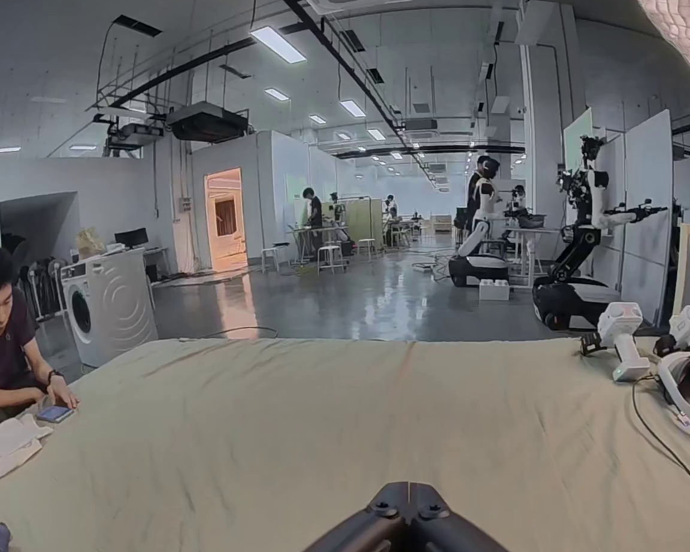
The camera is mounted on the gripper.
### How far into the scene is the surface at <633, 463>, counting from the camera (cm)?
33.2 cm

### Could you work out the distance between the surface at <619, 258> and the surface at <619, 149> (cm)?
115.4 cm

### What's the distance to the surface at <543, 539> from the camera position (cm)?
26.4 cm

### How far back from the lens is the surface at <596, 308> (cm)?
202.4 cm

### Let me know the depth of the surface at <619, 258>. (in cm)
264.3 cm

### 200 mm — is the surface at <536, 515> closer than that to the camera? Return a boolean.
false

